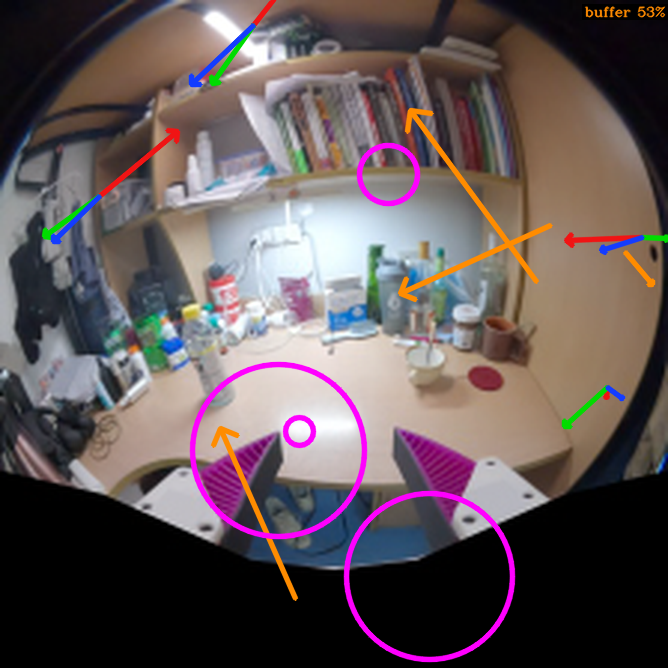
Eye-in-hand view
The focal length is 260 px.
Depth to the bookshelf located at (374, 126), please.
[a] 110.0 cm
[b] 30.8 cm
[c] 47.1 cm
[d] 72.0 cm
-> c
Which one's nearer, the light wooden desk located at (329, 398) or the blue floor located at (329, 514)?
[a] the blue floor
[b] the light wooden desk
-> b
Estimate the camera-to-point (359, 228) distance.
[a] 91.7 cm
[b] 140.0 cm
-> a
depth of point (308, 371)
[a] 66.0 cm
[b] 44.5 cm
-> a
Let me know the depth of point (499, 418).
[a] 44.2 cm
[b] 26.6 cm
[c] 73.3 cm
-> a
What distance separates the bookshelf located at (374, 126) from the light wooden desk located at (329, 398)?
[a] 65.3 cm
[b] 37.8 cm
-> a
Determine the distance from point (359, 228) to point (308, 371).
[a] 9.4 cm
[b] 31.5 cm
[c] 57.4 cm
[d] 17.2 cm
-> c
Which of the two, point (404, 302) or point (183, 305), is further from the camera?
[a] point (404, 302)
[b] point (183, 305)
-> b
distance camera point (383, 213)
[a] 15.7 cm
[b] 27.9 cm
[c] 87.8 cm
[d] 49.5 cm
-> c
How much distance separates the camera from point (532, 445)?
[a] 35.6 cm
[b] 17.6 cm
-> a
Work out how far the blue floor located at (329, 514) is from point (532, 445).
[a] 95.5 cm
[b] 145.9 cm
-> a
